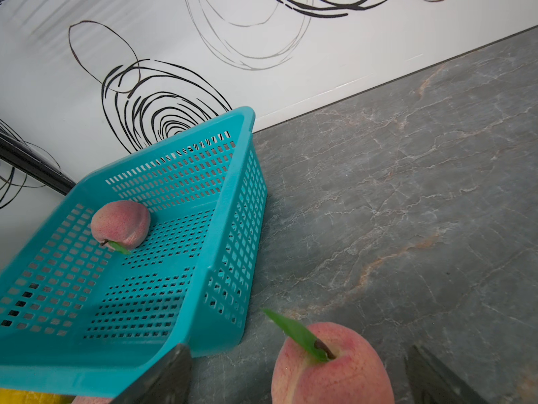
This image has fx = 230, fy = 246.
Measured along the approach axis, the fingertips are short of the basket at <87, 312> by 16 centimetres.
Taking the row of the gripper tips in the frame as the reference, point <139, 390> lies below it.
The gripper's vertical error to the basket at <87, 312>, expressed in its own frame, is 20 centimetres down.
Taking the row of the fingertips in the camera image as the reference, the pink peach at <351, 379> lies below it.
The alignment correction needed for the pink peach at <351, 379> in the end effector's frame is 3 centimetres to the right and 4 centimetres down.
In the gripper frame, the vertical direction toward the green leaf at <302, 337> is down.
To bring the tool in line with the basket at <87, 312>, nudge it left.
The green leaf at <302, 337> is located 5 centimetres from the end effector's fingertips.
